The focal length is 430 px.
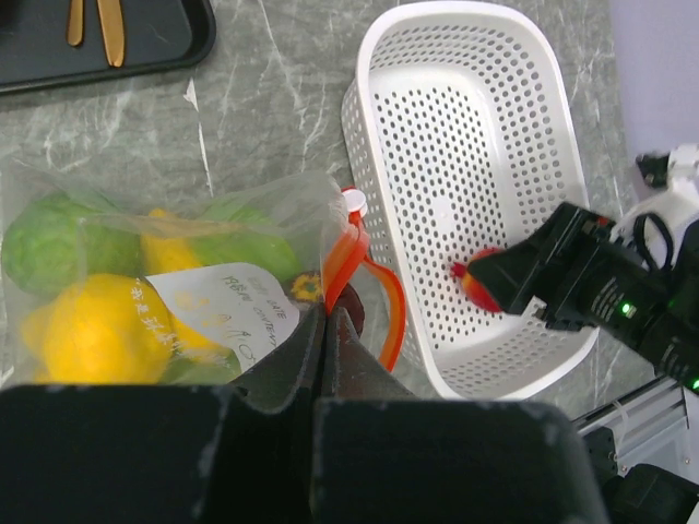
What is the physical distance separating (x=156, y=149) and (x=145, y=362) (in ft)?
0.592

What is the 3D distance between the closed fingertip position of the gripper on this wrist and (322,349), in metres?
0.044

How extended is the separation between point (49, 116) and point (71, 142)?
0.022 meters

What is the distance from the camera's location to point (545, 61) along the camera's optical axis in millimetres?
425

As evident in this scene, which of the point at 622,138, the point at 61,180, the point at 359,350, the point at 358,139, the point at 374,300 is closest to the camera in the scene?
the point at 359,350

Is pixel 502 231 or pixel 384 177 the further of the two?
pixel 502 231

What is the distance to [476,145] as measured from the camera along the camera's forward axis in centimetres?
48.2

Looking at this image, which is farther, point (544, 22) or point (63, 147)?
point (544, 22)

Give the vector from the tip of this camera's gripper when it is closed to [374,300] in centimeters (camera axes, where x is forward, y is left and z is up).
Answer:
(27.4, -3.2, -1.8)

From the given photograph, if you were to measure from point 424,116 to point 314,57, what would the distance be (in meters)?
0.131

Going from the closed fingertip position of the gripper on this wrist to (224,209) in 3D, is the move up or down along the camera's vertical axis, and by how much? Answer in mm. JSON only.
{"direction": "up", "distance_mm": 62}

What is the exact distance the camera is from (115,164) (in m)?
0.325

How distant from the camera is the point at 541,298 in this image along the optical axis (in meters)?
0.358

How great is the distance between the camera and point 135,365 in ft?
0.780

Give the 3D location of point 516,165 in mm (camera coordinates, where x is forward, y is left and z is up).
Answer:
(484, -191, 113)

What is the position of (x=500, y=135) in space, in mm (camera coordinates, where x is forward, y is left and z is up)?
(487, -175, 147)

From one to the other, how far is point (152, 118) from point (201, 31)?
0.083 meters

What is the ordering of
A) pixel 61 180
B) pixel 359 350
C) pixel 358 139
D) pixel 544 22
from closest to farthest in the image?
pixel 359 350 → pixel 61 180 → pixel 358 139 → pixel 544 22

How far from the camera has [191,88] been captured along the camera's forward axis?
1.153 feet

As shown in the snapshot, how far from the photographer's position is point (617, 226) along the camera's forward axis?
32.2 centimetres

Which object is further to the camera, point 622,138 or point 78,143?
point 622,138

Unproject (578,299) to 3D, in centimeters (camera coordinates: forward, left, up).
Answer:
(33.5, -18.2, -2.8)

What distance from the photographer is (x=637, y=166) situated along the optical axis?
1.082ft

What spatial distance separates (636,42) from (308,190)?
58.7 centimetres

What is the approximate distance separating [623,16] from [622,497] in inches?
25.85

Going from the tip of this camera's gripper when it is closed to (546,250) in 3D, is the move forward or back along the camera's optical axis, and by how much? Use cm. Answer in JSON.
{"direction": "forward", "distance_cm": 18.0}

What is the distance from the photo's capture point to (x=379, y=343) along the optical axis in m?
0.426
